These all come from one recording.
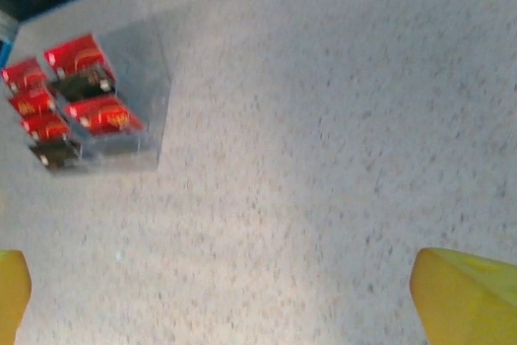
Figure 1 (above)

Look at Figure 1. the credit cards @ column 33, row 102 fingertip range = 44 cm.
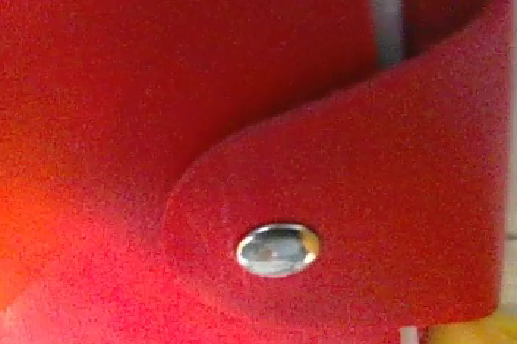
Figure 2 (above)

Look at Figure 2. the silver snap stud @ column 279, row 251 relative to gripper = Right 1 cm, then up 2 cm, then back 1 cm.
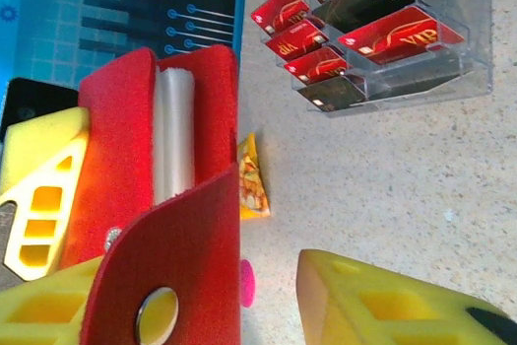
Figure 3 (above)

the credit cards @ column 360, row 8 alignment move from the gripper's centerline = Right 12 cm, then up 2 cm.
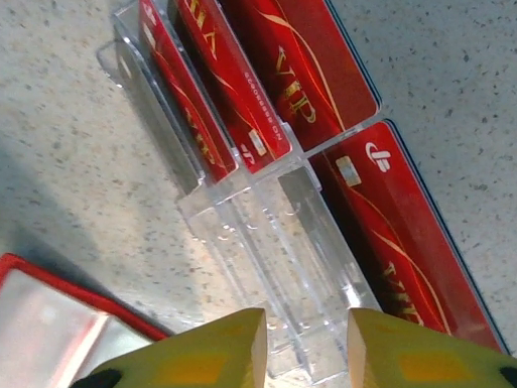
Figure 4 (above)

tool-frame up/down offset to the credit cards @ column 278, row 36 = Up 6 cm.
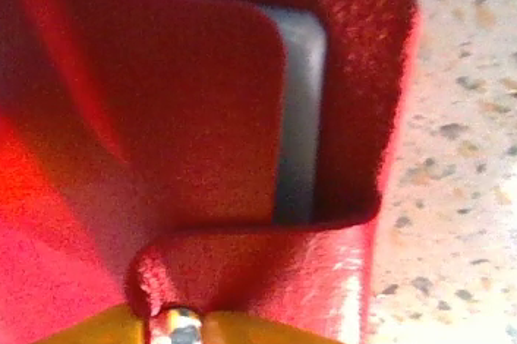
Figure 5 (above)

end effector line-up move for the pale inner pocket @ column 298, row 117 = Right 1 cm, then up 4 cm.
